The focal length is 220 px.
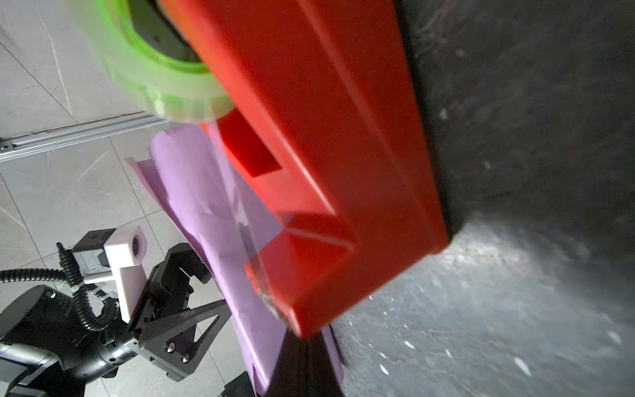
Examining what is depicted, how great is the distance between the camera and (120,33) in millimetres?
58

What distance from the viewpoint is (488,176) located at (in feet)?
0.225

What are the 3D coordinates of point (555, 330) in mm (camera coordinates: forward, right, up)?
(70, 79, -39)

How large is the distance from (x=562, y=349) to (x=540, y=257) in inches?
1.21

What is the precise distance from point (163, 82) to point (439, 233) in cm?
9.7

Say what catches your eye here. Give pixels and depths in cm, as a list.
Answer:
- red tape dispenser [326, 154]: 5.9 cm
- green tape roll [154, 78]: 6.2 cm

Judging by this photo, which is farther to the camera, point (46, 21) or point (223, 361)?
point (223, 361)

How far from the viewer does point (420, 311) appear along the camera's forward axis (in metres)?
0.114

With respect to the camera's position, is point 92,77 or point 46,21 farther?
point 92,77

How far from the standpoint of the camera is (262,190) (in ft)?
0.309

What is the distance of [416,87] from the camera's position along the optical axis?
76 millimetres

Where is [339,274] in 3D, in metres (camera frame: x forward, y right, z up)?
(0.066, 0.010, -0.021)

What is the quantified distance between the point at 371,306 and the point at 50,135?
94.0cm

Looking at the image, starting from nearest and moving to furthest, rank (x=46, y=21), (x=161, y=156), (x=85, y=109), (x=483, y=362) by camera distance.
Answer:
(x=483, y=362) < (x=161, y=156) < (x=46, y=21) < (x=85, y=109)

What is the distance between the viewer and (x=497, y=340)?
8.7 centimetres

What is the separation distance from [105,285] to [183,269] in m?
0.085

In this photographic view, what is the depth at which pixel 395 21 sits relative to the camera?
0.064m

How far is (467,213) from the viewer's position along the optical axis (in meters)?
0.078
